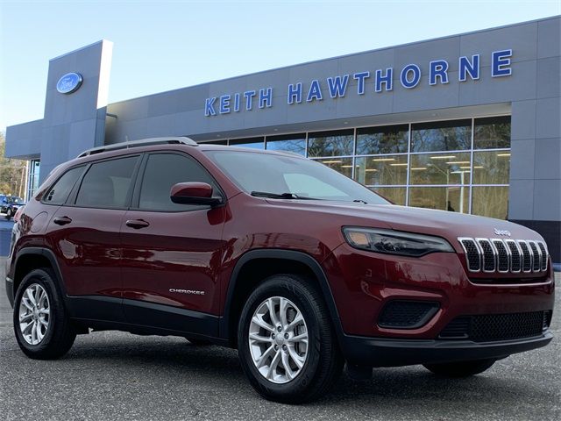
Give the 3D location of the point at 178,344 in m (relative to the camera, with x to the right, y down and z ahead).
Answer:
(-1.03, 1.35, 6.57)

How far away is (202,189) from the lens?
4.42m

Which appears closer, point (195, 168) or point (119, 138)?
point (195, 168)

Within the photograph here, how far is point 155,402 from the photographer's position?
4.04m

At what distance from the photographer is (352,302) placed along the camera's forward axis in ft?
12.2

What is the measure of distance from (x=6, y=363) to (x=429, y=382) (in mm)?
3346

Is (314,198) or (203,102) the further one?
(203,102)

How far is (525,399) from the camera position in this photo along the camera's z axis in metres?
4.36

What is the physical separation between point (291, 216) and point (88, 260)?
2.01 m

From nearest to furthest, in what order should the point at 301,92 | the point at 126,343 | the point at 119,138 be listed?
the point at 126,343 → the point at 301,92 → the point at 119,138

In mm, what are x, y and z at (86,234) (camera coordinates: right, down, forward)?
(-1590, 197, 5328)

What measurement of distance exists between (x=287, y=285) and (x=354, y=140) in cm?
2023

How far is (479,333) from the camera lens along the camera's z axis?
3.76 m

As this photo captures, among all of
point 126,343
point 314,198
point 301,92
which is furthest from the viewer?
point 301,92

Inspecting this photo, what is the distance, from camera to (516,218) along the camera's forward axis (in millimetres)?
18469

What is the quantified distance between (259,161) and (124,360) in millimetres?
2028

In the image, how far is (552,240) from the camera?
1778cm

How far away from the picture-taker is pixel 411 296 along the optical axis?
3.63 metres

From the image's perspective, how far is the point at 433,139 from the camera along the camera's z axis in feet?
70.7

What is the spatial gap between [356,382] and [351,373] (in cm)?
98

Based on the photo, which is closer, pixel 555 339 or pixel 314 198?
pixel 314 198

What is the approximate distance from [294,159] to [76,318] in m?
2.24

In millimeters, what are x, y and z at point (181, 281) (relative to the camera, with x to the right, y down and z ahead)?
(-689, 499, 4547)
